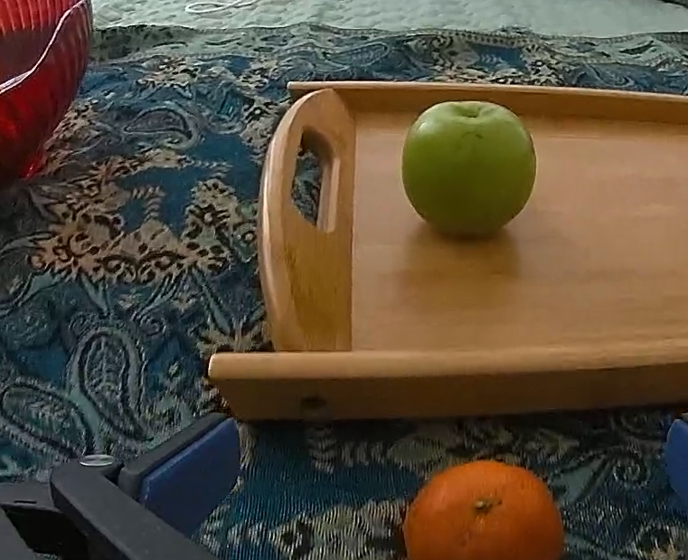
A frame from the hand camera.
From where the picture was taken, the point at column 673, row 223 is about 0.296 meters away.
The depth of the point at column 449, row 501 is 0.155 meters.
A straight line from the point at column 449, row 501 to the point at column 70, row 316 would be 0.180 meters long.
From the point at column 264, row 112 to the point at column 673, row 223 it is 0.245 meters.
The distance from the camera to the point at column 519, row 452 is 0.201 meters.
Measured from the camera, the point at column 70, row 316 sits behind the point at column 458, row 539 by 0.115 meters.
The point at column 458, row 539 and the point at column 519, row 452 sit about 0.060 meters from each other.
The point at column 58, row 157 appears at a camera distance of 0.395 meters.
